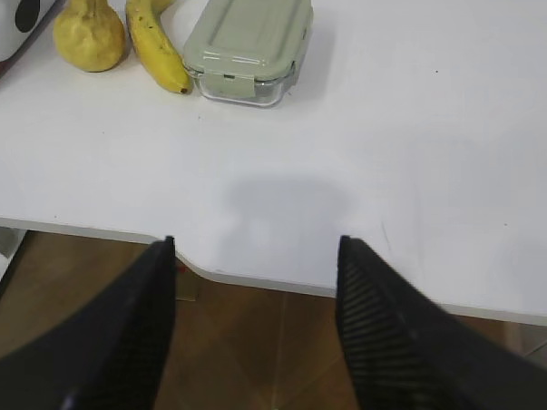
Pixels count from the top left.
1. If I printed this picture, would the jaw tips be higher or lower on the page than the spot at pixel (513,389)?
In the picture, the jaw tips appear higher than the spot at pixel (513,389).
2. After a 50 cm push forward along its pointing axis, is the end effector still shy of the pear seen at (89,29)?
No
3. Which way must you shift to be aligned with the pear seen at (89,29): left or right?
The answer is left.
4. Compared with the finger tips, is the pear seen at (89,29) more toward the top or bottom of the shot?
The pear seen at (89,29) is nearer the top of the shot than the finger tips.
